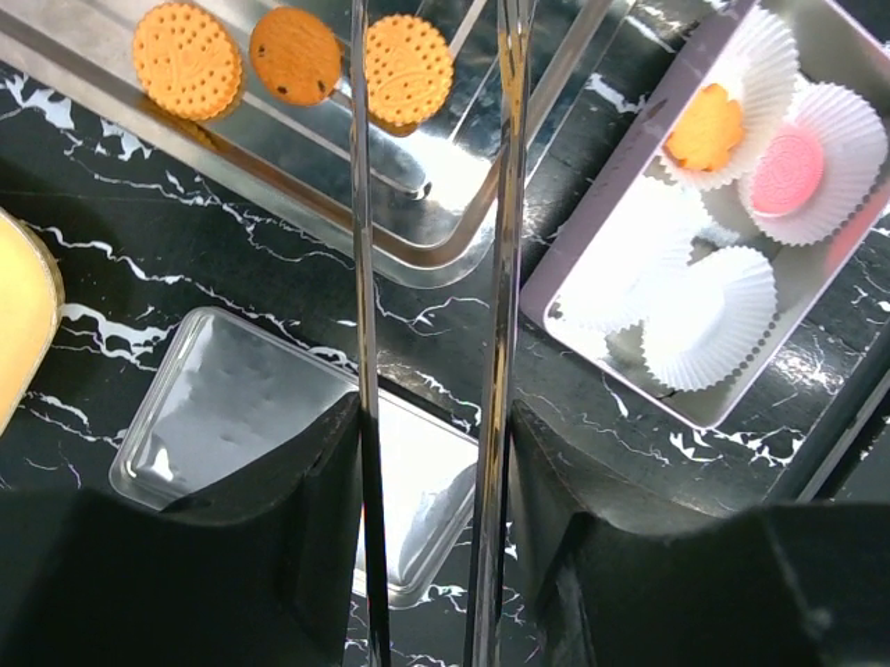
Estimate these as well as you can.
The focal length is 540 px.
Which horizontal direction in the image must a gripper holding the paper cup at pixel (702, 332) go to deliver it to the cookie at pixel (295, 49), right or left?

left

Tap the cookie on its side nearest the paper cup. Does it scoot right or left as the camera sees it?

left

